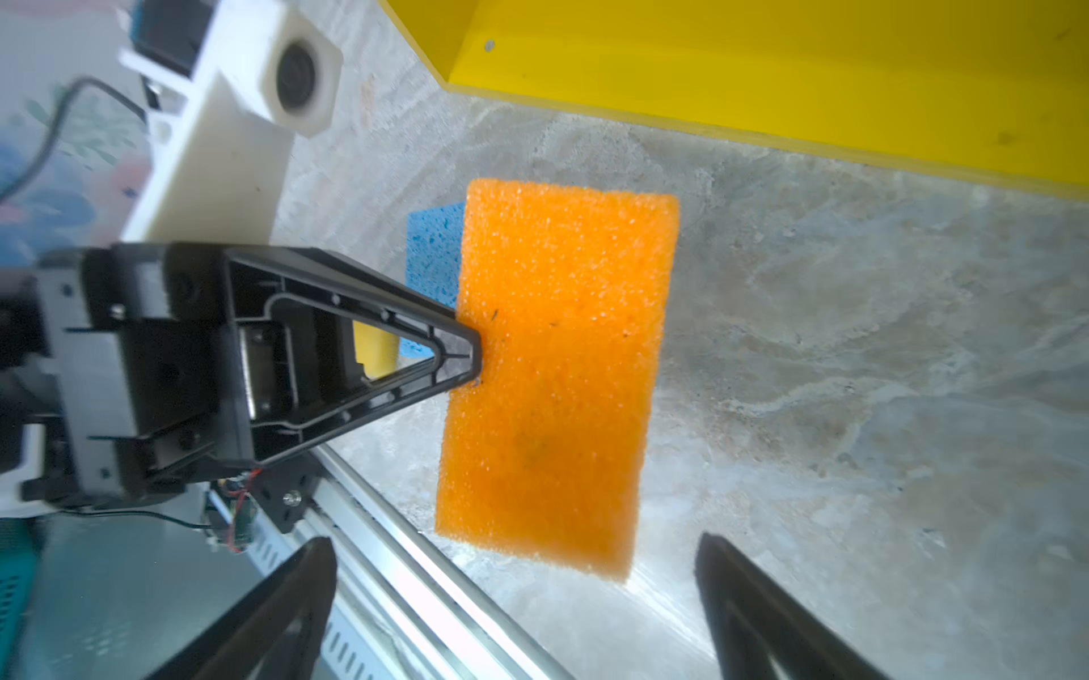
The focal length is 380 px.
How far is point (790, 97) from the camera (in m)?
0.235
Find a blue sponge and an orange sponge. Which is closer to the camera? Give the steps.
Blue sponge: pixel (433, 256), depth: about 32.4 cm
Orange sponge: pixel (565, 253), depth: about 12.0 cm
Depths: 12.0 < 32.4
Closer: orange sponge
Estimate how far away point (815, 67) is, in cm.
23.1
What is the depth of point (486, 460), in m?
0.128
